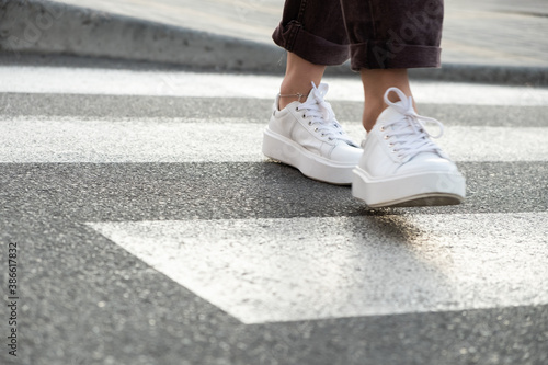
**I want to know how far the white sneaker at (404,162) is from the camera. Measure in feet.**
5.6 feet

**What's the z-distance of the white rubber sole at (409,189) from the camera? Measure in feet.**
5.5 feet

